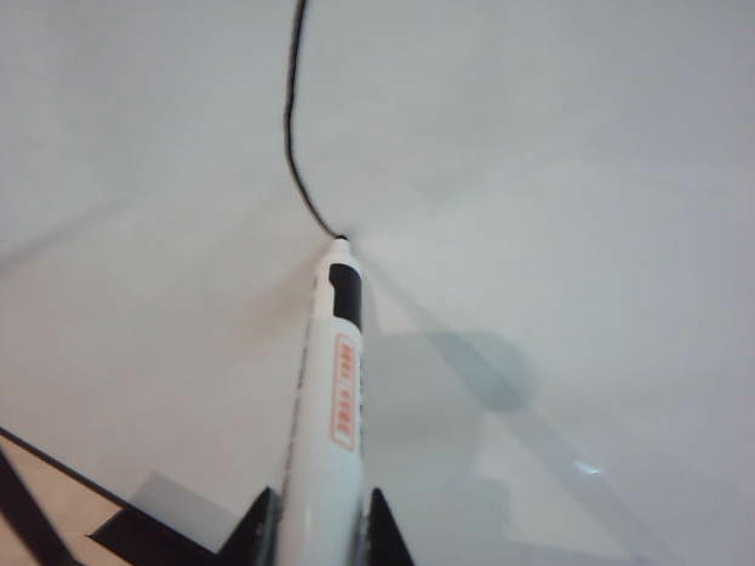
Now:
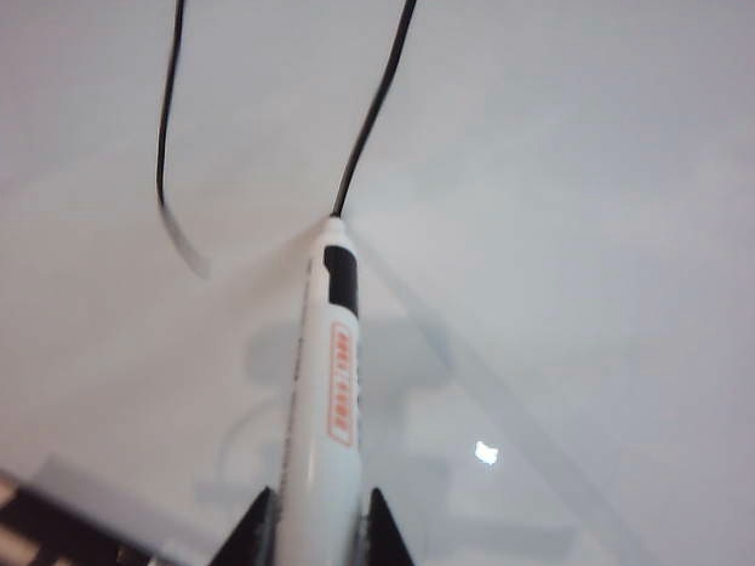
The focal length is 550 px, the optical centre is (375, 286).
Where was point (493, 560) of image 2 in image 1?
out of view
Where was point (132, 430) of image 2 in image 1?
[242, 444]
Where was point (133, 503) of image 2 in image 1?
hidden
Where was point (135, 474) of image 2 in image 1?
[242, 492]
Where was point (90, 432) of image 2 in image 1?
[196, 445]
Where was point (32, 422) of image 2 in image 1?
[135, 435]
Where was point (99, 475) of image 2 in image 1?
[204, 493]
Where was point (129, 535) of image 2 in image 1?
hidden
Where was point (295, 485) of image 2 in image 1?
on the gripper
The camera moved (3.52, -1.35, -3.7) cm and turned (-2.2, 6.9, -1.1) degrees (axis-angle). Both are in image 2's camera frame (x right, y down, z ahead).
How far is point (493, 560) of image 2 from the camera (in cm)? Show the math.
Match in image 1: out of view, so can't triangulate
Depth ≈ 25.2 cm
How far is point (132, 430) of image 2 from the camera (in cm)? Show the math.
Match in image 1: (242, 444)
Lens distortion: small
Corrected for the turn = (242, 444) rotated by (2.2, -6.9, 1.1) degrees = (168, 424)
Parallax in x = 168 − 132 = 36 px
Pixels from centre = 168 − 375 = -207 px
Depth = (focal length × move right − pixels from centre × move ahead) ÷ parallax = (550 × 3.52 − (-207) × (-3.7)) ÷ 36 = (1936 − 765.9) ÷ 36 = 1170.1 ÷ 36 = 32.5 cm
